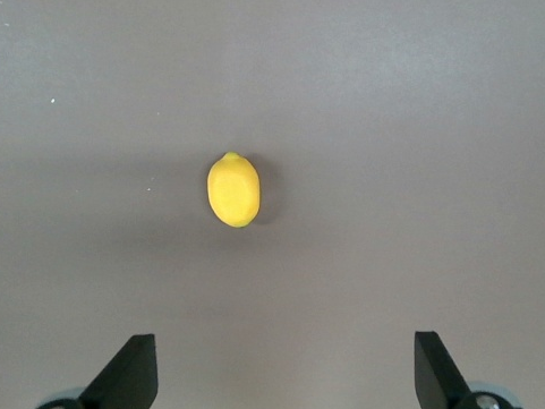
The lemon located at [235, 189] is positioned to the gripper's left.
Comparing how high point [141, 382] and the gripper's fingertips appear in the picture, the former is lower.
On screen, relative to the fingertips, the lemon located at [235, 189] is higher.
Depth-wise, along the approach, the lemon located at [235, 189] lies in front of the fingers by 0.35m.
